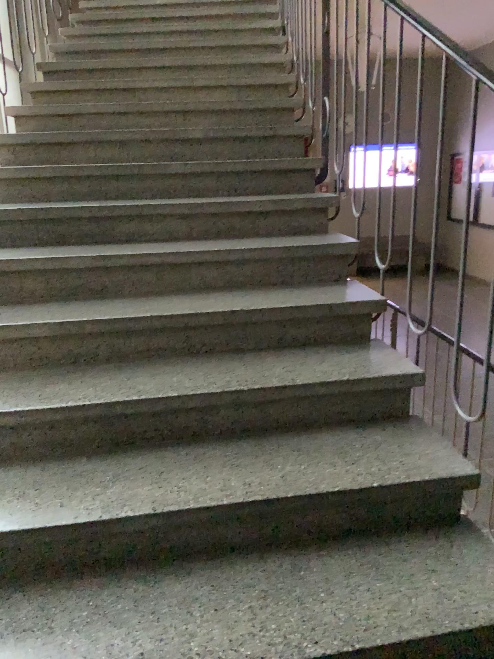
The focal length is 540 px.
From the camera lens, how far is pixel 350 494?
136 centimetres

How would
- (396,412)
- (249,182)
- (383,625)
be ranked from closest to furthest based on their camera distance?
1. (383,625)
2. (396,412)
3. (249,182)

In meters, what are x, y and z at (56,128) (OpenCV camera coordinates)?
(-1.00, -1.02, 2.88)

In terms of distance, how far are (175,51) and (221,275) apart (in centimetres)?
225

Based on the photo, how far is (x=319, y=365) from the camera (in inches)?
66.9

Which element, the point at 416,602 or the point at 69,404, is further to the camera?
the point at 69,404

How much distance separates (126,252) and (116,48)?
2.29m

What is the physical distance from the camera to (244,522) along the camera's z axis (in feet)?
4.38

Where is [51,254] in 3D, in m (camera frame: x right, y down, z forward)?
(-0.75, -0.26, 2.10)

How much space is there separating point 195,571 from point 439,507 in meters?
0.64

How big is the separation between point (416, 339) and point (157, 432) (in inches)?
91.4

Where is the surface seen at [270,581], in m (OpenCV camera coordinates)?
(0.05, 0.59, 1.24)

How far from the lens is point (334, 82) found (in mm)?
2252

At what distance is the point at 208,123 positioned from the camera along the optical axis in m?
2.87

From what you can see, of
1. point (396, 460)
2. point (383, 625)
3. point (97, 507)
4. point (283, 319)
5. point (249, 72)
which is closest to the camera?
point (383, 625)

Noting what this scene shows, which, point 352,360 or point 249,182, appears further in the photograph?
point 249,182

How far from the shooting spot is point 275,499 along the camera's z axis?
1.33m

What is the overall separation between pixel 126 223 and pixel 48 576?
4.64 feet

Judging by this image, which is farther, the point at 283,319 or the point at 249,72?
the point at 249,72

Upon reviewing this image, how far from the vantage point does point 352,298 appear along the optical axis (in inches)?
76.0

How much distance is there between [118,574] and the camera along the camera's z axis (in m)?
1.28

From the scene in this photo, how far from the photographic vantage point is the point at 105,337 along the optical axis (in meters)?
1.78

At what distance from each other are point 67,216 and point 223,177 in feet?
2.55
